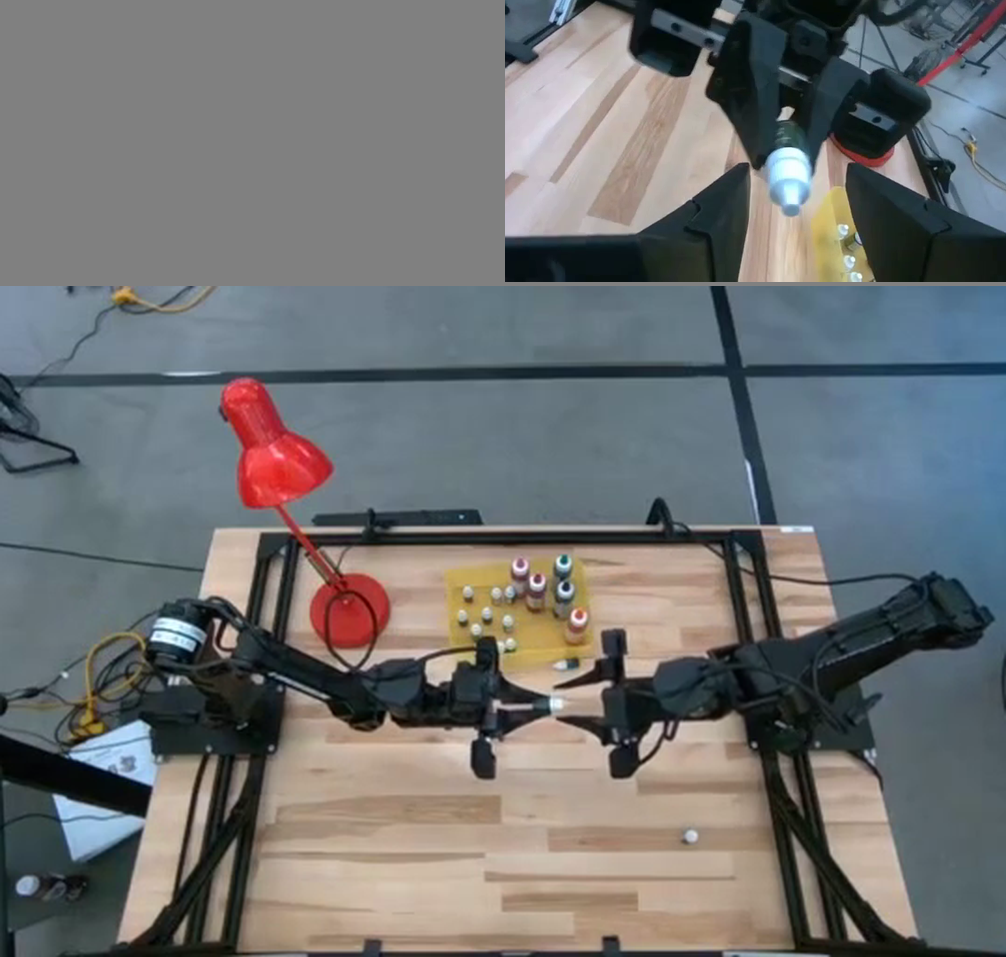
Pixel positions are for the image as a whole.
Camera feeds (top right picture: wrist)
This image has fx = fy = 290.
Could you estimate how far the pale cap at (787, 174) is from the camera, in cm? 10.0 cm
The pale cap at (787, 174) sideways from the fingers: how far, in cm? left 0.5 cm
